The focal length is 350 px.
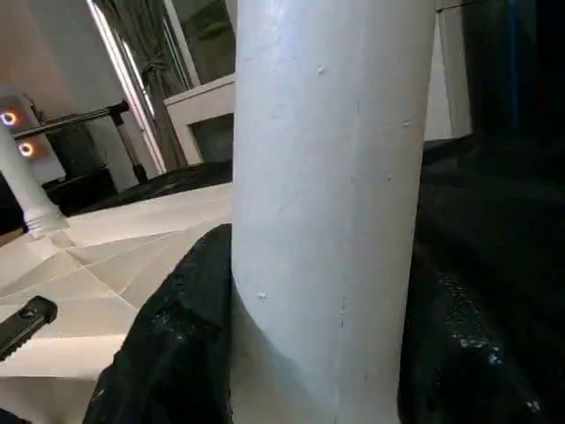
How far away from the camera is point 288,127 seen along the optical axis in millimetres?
66

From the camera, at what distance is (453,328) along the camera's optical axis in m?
0.065

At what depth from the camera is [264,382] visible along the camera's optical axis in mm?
76

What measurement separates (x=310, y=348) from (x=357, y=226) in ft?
0.089

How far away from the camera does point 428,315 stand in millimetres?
73

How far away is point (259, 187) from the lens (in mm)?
72

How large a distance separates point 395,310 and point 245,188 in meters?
0.042

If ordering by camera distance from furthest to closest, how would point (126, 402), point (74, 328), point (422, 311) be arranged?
point (74, 328) > point (422, 311) > point (126, 402)

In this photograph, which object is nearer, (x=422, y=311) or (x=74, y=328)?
(x=422, y=311)

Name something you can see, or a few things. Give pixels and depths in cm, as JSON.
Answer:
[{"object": "tube", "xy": [327, 203], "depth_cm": 6.7}]

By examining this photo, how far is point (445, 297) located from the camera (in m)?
0.072

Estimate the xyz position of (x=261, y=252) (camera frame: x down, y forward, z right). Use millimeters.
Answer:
(8, 73, -5)

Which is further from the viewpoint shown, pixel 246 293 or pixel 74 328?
pixel 74 328

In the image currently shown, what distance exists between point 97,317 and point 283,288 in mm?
280

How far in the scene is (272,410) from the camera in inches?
3.01

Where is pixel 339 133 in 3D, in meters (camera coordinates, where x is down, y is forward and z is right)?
(-0.015, 0.064, 0.010)

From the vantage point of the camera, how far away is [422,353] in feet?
0.238
